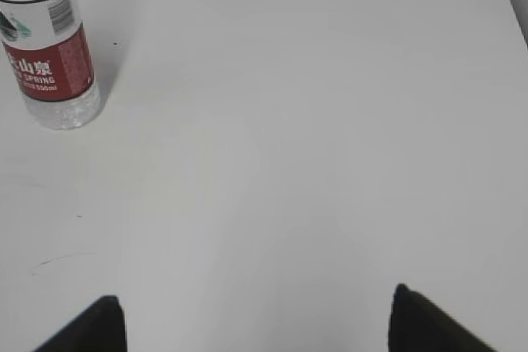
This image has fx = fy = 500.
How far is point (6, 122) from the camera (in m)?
0.454
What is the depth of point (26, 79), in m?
0.405
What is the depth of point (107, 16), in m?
0.565
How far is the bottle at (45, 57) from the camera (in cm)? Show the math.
Real size ≈ 6.1 cm
Opposite edges: (11, 66), (88, 47)
Apparent size = √((88 − 11)² + (66 − 47)²) = 79 px
Distance = focal length × real size ÷ apparent size = 500 × 6.1 ÷ 79 = 38.6 cm
